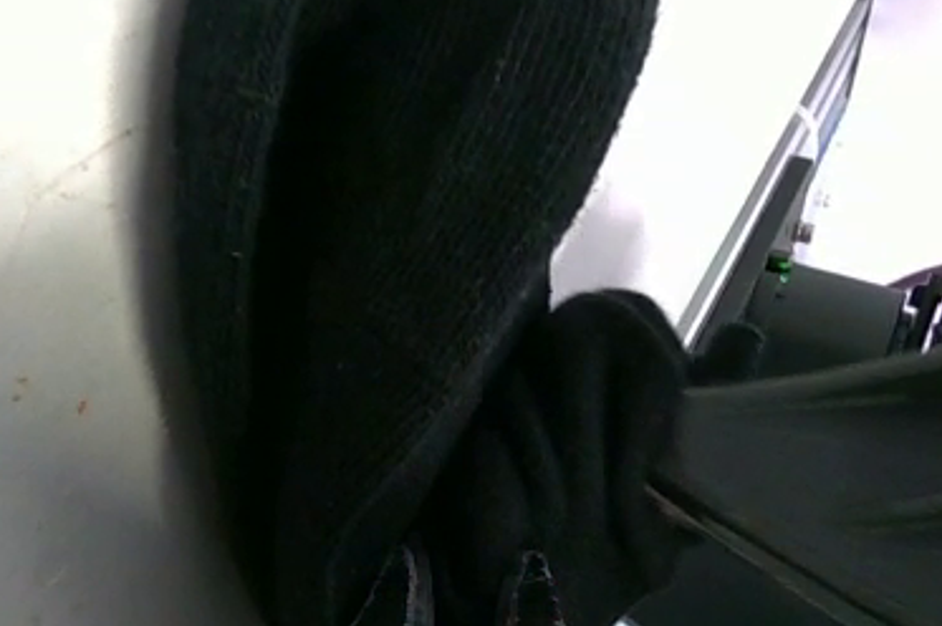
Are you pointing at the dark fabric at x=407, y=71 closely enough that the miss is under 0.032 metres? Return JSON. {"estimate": false}
